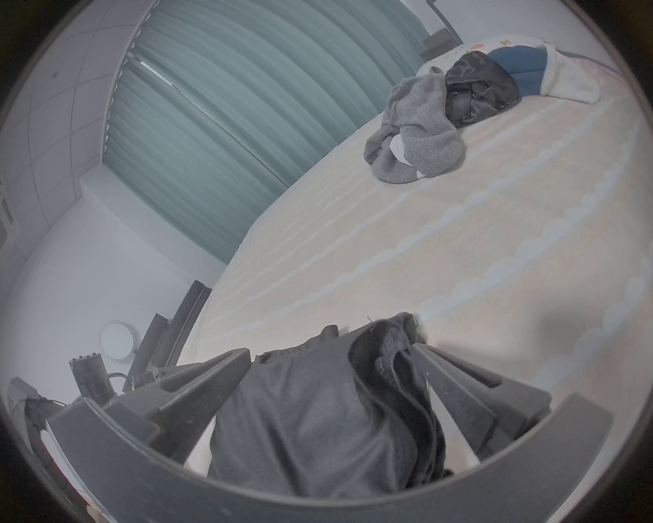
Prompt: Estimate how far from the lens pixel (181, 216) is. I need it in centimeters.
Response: 185.0 centimeters

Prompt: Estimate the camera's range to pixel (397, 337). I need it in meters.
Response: 0.109 meters

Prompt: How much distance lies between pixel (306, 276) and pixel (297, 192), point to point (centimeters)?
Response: 66.5 centimeters

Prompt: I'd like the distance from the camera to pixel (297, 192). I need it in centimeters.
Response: 82.3 centimeters

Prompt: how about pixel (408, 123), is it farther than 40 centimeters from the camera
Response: nope

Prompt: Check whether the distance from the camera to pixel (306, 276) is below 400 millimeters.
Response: yep

